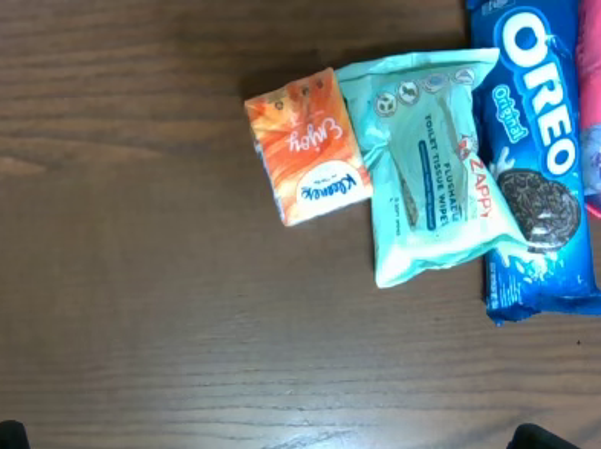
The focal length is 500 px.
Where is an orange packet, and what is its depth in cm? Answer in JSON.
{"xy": [298, 115], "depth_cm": 27.1}
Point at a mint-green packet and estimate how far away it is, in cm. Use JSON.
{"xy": [441, 214], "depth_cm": 25.8}
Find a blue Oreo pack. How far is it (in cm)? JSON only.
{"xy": [526, 98], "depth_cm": 25.5}
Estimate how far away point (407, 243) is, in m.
0.269
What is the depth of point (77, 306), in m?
0.313
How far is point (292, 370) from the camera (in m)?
0.305
